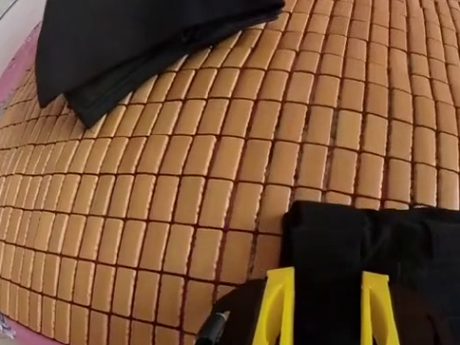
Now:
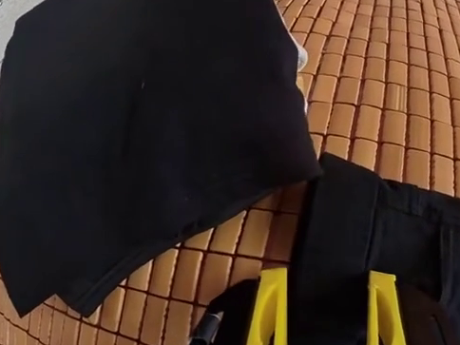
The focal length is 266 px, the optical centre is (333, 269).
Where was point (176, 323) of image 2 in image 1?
[166, 115]
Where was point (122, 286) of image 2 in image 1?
[124, 105]
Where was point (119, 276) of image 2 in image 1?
[128, 84]
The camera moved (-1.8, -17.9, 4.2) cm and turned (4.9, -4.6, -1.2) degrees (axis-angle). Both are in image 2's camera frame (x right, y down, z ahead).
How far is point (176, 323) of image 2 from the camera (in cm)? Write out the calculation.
In image 1: (166, 115)
Lens distortion: too large to triangulate
Depth ~ 18.9 cm
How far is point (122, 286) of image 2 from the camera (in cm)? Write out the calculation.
In image 1: (124, 105)
Lens distortion: too large to triangulate
Depth ~ 19.2 cm
